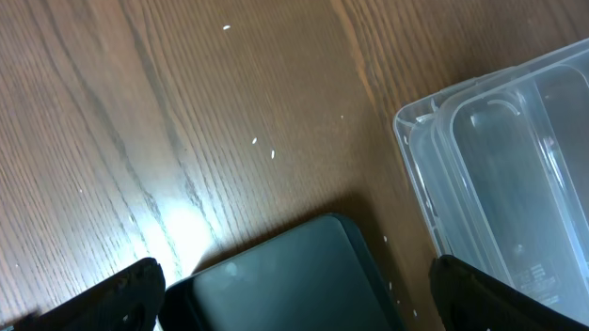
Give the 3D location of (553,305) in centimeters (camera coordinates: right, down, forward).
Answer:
(25.1, 13.5, 29.3)

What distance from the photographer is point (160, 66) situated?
0.29m

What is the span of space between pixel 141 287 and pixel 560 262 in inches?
14.57

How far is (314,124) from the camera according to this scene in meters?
0.29

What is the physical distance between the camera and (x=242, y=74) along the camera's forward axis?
11.53 inches

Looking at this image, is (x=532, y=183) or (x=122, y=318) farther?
(x=532, y=183)

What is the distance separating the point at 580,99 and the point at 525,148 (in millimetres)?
70

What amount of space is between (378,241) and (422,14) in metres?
0.22

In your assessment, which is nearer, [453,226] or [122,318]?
[122,318]

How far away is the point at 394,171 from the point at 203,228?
19.3 centimetres

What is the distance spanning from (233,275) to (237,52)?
0.21 m

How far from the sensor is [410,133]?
0.29m

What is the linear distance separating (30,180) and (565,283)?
529mm

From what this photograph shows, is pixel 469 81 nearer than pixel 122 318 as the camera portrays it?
No

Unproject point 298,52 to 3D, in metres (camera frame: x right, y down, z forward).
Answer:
(0.004, -0.109, 0.293)

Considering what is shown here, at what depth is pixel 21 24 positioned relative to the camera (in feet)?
0.96

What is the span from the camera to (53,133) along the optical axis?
0.962ft

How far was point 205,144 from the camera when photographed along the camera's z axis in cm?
29.4

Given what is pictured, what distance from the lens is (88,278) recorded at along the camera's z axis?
0.30 metres

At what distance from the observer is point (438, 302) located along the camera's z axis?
86 millimetres

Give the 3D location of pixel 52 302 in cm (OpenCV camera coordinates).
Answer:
(-23.7, 13.4, 29.6)
